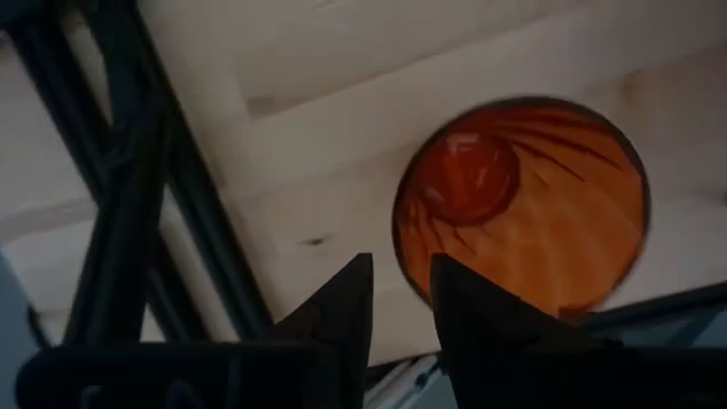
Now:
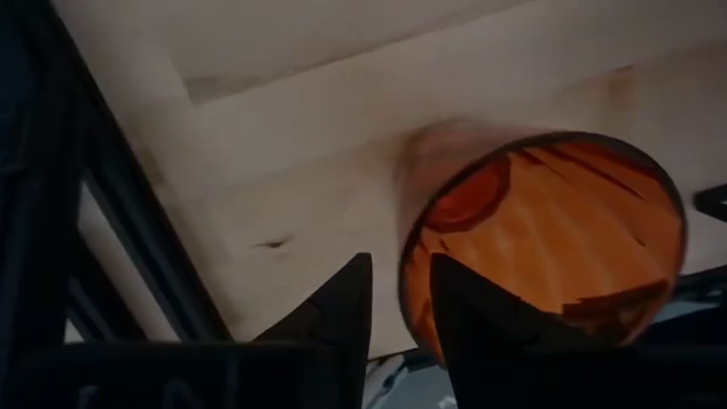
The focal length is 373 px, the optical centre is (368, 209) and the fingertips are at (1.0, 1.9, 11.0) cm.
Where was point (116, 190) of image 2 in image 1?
[190, 190]
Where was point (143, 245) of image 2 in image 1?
[208, 238]
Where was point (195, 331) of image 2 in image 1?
[247, 321]
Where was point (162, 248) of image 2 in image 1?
[223, 241]
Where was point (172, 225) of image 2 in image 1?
[232, 223]
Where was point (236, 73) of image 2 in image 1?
[287, 92]
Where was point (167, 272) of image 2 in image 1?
[227, 263]
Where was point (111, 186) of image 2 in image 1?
[186, 187]
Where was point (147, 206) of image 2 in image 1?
[212, 205]
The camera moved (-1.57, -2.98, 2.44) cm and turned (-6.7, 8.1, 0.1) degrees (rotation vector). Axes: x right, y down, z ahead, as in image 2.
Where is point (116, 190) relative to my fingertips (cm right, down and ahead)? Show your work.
In image 1: (190, 190)
Lens distortion: small
With the camera's turn undone = (190, 190) rotated by (6.7, -8.1, -0.1) degrees = (117, 143)
Shift in y = 143 - 190 = -47 px
Pixels from centre = 143 - 209 = -66 px
Depth = (focal length × move down - pixels from centre × move ahead) / shift = (373 × (-2.98) - (-66) × 2.44) / (-47) = (-1111.54 - (-161.04)) / (-47) = -950.5 / (-47) = 20.2 cm
Right of the camera ≈ -13.8 cm
Down from the camera ≈ -1.1 cm
Offset = (right, down, depth) - fingertips = (-13.8, -1.1, 20.2) - (1.0, 1.9, 11.0) = (-14.8, -3.0, 9.2) cm
Between the fingers? no
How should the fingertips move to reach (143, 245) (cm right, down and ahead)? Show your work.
In image 1: (208, 238)
Lens distortion: small
With the camera's turn undone = (208, 238) rotated by (6.7, -8.1, -0.1) degrees = (142, 195)
Shift in y = 195 - 245 = -50 px
Pixels from centre = 195 - 209 = -14 px
Depth = (focal length × move down - pixels from centre × move ahead) / shift = (373 × (-2.98) - (-14) × 2.44) / (-50) = (-1111.54 - (-34.16)) / (-50) = -1077.38 / (-50) = 21.5 cm
Right of the camera ≈ -13.1 cm
Down from the camera ≈ 2.1 cm
Offset = (right, down, depth) - fingertips = (-13.1, 2.1, 21.5) - (1.0, 1.9, 11.0) = (-14.1, 0.2, 10.5) cm
Between the fingers? no
